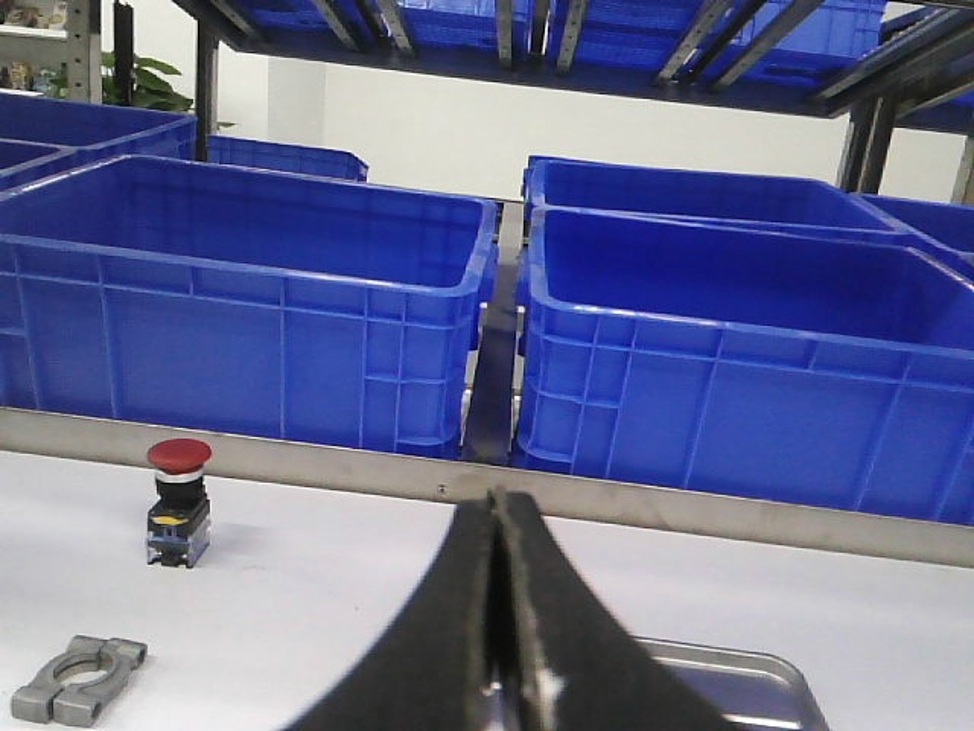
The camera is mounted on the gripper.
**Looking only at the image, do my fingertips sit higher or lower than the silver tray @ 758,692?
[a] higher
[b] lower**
a

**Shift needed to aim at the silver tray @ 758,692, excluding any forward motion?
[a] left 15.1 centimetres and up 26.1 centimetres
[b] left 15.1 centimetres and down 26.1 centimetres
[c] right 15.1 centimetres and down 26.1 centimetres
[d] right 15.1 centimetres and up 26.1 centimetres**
c

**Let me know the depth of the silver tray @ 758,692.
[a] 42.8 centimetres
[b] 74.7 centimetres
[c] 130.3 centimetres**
a

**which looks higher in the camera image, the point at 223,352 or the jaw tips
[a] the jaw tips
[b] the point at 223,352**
b

